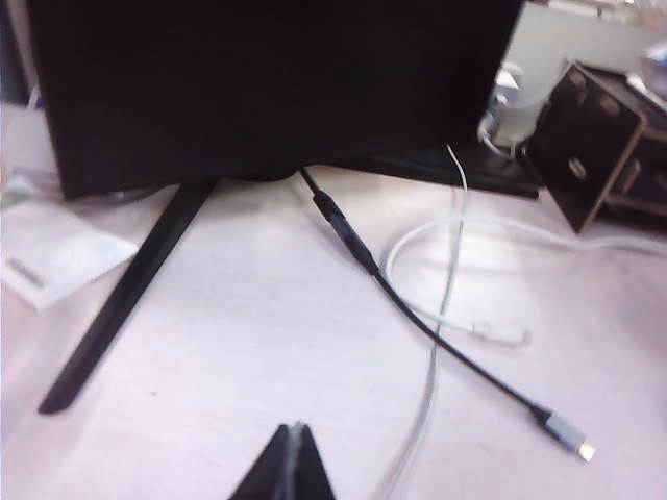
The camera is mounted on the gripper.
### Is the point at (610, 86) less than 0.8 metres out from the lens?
Yes

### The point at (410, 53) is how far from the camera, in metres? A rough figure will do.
0.37

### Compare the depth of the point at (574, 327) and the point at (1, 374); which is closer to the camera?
point at (1, 374)

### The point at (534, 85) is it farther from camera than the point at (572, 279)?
Yes

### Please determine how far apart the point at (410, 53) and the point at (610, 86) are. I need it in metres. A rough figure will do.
0.22

